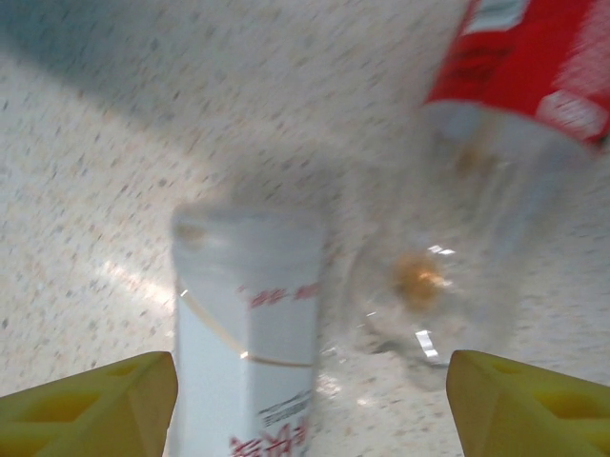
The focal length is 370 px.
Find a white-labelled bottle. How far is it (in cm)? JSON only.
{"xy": [248, 324], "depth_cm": 14.2}
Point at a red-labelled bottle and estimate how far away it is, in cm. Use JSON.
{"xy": [515, 57], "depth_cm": 12.2}
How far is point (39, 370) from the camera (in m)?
0.23
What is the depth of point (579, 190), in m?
0.18
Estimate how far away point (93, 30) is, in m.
0.20
